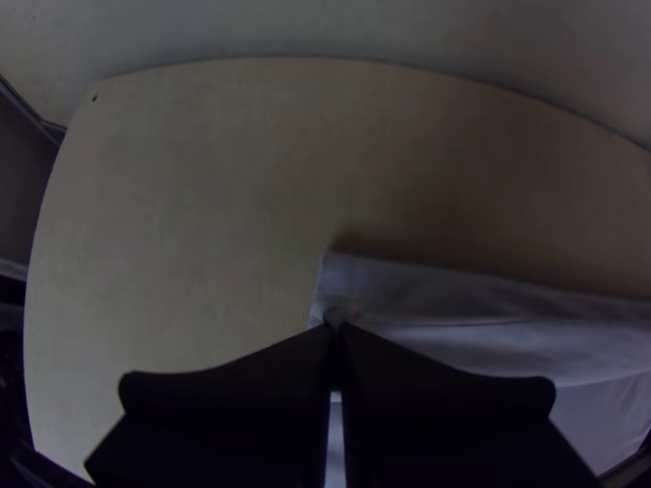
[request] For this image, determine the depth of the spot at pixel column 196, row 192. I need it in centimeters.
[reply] approximately 20.7 centimeters
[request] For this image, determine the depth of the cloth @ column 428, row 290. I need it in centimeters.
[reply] approximately 18.9 centimeters
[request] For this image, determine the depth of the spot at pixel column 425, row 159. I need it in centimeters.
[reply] approximately 22.3 centimeters
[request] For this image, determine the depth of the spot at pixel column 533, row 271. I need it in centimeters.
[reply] approximately 20.3 centimeters
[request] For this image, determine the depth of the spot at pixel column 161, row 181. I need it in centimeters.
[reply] approximately 20.9 centimeters
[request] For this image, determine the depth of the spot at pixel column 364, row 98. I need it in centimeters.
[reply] approximately 23.5 centimeters
